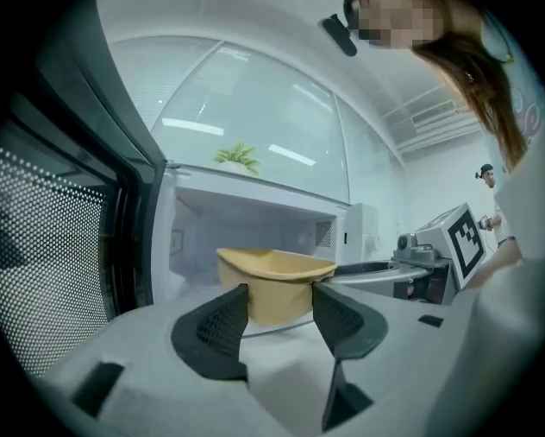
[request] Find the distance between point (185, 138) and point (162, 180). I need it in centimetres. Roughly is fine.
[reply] roughly 42 cm
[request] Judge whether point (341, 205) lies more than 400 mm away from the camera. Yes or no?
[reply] no
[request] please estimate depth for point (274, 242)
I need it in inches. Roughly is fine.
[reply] roughly 18 in
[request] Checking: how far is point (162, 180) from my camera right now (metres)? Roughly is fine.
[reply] roughly 0.13 m
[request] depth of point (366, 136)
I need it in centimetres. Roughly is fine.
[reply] roughly 105 cm
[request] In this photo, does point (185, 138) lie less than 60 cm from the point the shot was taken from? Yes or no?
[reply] yes
